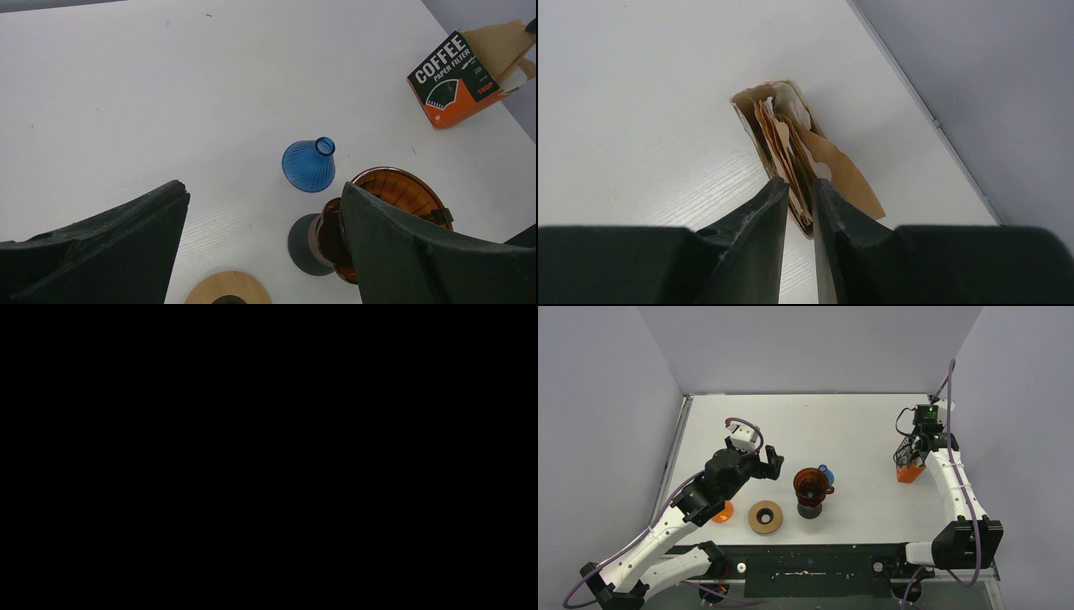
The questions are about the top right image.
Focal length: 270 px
distance camera the brown paper coffee filters located at (791, 142)
Roughly is fine.

~19 centimetres

